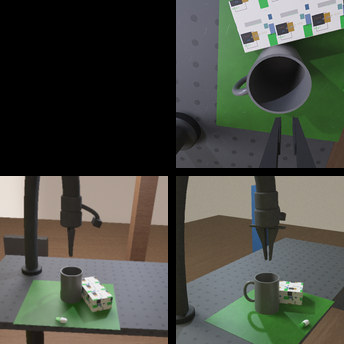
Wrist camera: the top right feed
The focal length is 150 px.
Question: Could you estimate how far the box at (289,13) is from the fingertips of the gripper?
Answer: Roughly 6.0 inches.

